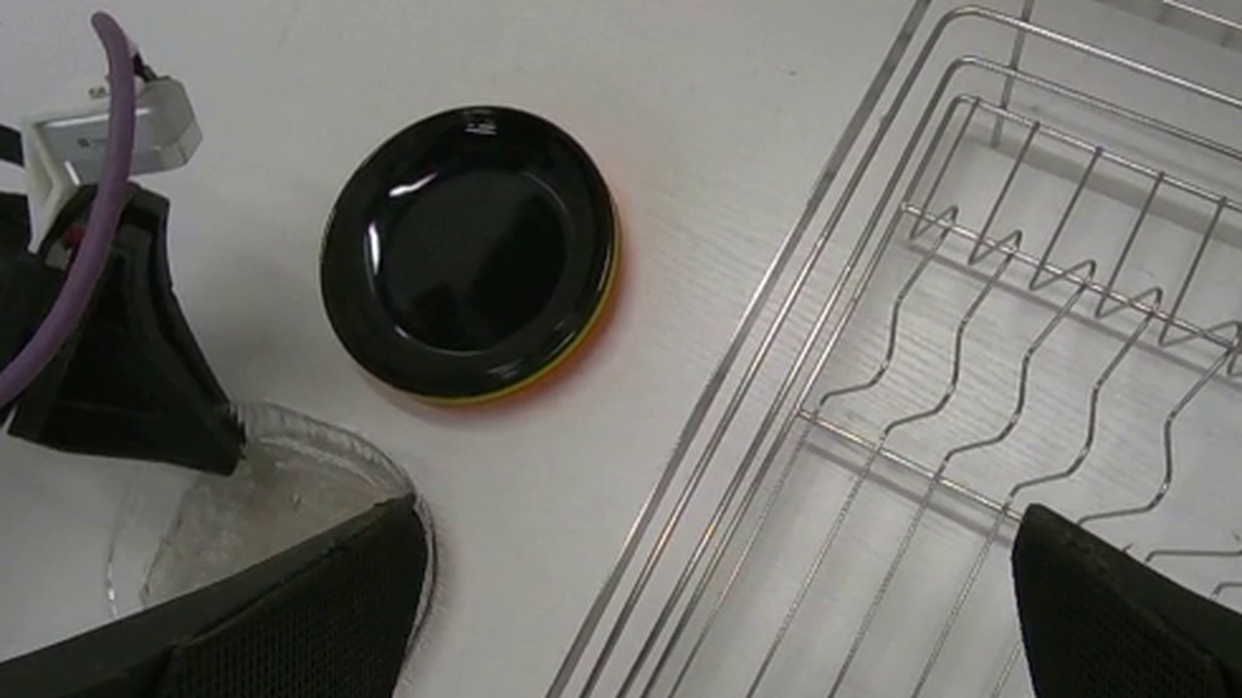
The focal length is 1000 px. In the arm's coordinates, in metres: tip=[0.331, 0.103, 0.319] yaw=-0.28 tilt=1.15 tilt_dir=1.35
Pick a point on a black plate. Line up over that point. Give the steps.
Black plate: pixel (466, 269)
Where the gripper would land: (839, 626)
Error right in the picture: about -0.181 m
Error up in the picture: about 0.173 m
Picture right, in the arm's axes = (cos(yaw), sin(yaw)) = (cos(-0.28), sin(-0.28)) = (0.961, -0.276)
Picture up, in the arm's axes = (-sin(yaw), cos(yaw)) = (0.276, 0.961)
Move = error right * picture right + error up * picture up = -0.181 * (0.961, -0.276) + 0.173 * (0.276, 0.961) = (-0.126, 0.216) m
Target = tip + move = (0.331, 0.103) + (-0.126, 0.216) = (0.205, 0.319) m
Distance to move = sqrt((-0.126)^2 + 0.216^2) = 0.250 m
Lined up before the move (within 0.02 m)? 0.250 >= 0.02, so no
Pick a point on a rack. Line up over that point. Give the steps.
Rack: pixel (1147, 269)
Where the gripper would land: (839, 626)
Error right in the picture: about 0.146 m
Error up in the picture: about 0.162 m
Picture right, in the arm's axes = (cos(yaw), sin(yaw)) = (cos(-0.28), sin(-0.28)) = (0.961, -0.276)
Picture up, in the arm's axes = (-sin(yaw), cos(yaw)) = (0.276, 0.961)
Move = error right * picture right + error up * picture up = 0.146 * (0.961, -0.276) + 0.162 * (0.276, 0.961) = (0.185, 0.115) m
Target = tip + move = (0.331, 0.103) + (0.185, 0.115) = (0.516, 0.218) m
Distance to move = sqrt(0.185^2 + 0.115^2) = 0.218 m
Lined up before the move (within 0.02 m)? 0.218 >= 0.02, so no
